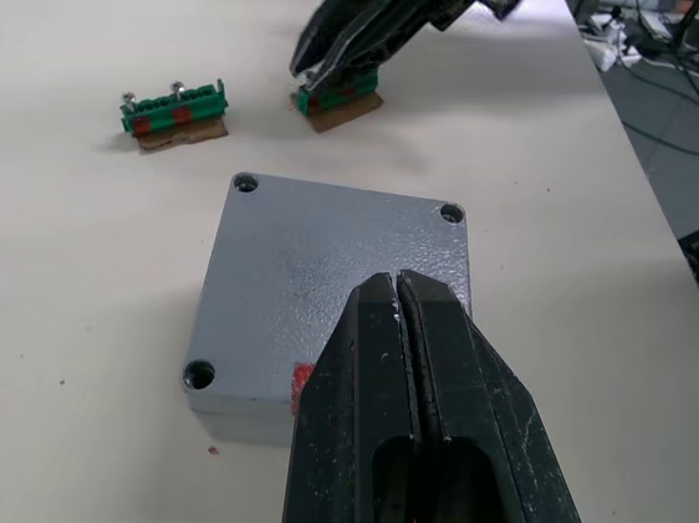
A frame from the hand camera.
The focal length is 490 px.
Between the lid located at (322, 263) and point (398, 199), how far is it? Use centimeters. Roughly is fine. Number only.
3
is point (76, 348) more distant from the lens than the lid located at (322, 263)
Yes.
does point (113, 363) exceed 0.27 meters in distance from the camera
No.
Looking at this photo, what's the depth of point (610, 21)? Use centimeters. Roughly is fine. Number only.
136
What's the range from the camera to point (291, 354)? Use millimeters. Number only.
119
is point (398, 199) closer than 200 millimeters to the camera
Yes.
